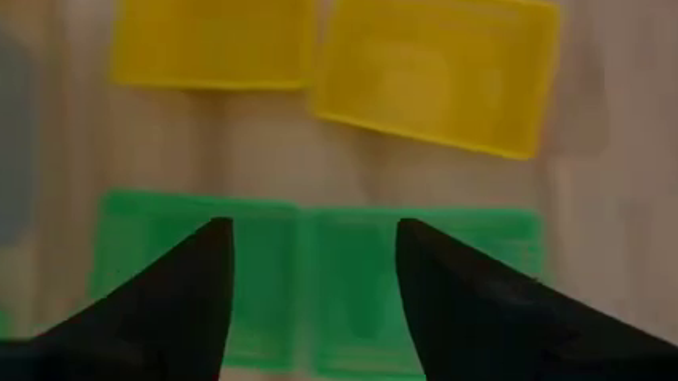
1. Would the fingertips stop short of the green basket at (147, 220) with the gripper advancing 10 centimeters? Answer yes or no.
yes
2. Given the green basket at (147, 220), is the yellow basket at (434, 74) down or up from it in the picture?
up
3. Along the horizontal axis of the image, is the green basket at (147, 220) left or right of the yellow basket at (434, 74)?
left
